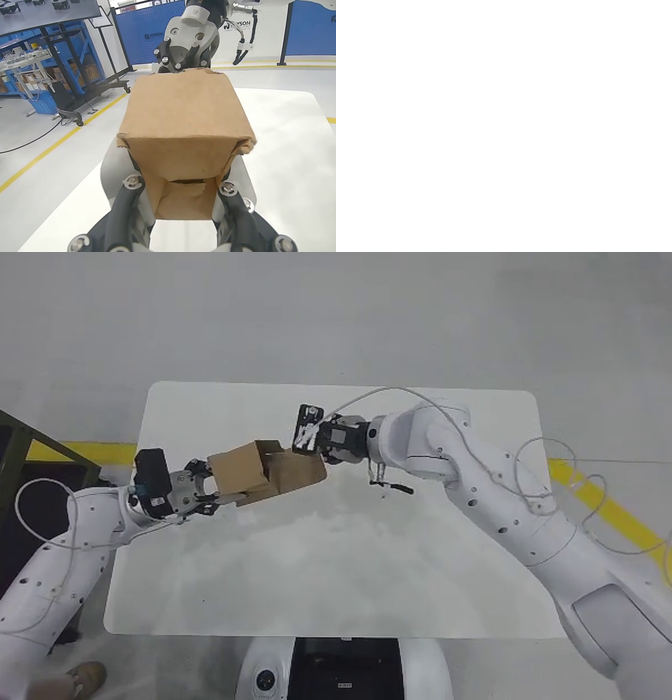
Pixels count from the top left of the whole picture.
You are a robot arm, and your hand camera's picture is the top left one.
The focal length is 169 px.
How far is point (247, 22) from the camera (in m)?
2.414
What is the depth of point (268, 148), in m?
0.427
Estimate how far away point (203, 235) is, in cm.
28.2
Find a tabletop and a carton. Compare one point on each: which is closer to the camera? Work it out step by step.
Tabletop: at (302, 177), depth ~ 34.8 cm
Carton: at (183, 114), depth ~ 8.5 cm
Compare the depths: 8.5 < 34.8
Closer to the camera: carton
